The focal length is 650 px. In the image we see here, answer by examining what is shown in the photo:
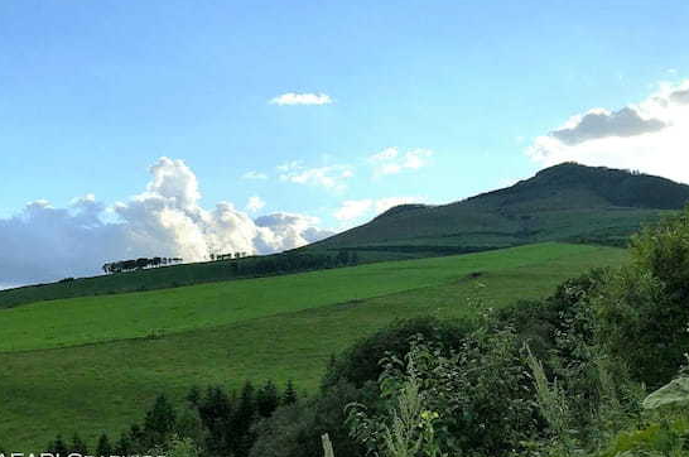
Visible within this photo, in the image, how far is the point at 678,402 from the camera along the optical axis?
6480mm

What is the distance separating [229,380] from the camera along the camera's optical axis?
72649mm

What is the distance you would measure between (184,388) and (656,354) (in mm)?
56519

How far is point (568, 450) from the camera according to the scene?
567cm

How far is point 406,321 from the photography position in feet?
136

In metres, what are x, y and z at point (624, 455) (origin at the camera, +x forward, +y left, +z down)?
(5.45, -2.36, 1.91)

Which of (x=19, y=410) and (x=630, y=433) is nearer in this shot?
(x=630, y=433)

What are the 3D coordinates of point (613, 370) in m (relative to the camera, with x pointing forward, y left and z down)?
(22.20, -9.24, 4.87)

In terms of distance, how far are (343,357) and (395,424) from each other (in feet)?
120

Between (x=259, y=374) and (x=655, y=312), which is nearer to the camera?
(x=655, y=312)

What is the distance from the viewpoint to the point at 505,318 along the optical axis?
52457mm

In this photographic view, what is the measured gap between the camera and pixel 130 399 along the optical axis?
6969 centimetres

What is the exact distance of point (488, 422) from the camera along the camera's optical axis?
12030 millimetres

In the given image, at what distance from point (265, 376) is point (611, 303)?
171 ft

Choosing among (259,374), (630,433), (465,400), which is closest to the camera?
(630,433)

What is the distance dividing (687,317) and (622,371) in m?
5.36

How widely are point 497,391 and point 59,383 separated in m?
72.9

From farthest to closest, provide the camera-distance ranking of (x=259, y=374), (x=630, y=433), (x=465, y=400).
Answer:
1. (x=259, y=374)
2. (x=465, y=400)
3. (x=630, y=433)

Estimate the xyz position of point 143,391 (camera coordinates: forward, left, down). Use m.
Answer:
(71.31, 21.99, 17.87)

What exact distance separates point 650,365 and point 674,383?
19594 mm

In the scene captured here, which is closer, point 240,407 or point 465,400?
point 465,400

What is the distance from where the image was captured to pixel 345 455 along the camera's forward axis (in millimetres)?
25617

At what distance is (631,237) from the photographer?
30357mm
